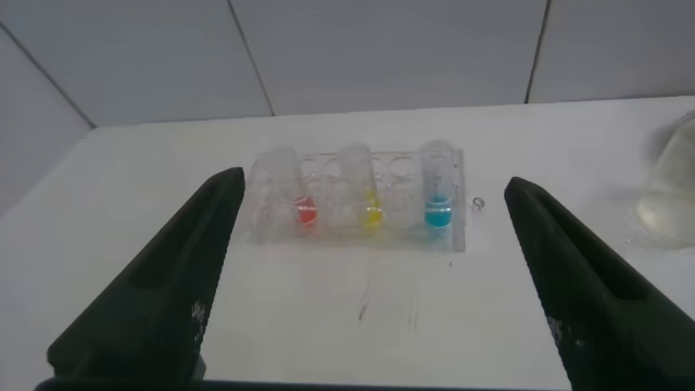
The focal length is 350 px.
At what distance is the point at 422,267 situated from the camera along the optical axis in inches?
14.73

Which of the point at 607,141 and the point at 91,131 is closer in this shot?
the point at 607,141

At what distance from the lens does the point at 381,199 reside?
1.460 feet

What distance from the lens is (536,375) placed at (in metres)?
0.29

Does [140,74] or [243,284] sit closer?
[243,284]

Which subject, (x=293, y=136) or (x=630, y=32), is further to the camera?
(x=293, y=136)

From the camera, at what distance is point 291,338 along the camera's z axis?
35.0 centimetres

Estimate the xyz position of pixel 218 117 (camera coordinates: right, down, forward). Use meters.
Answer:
(-0.225, -0.146, 0.629)

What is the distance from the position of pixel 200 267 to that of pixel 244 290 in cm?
32.7

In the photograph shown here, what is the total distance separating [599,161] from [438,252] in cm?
23.8

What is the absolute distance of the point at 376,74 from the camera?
0.52m

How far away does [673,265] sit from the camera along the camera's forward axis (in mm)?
333

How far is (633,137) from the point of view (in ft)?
1.44

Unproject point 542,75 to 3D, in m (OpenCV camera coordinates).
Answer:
(0.269, -0.169, 0.477)

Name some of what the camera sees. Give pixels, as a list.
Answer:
- beaker (671, 183)

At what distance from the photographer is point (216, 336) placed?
1.202 feet

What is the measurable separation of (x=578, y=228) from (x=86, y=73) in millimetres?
748
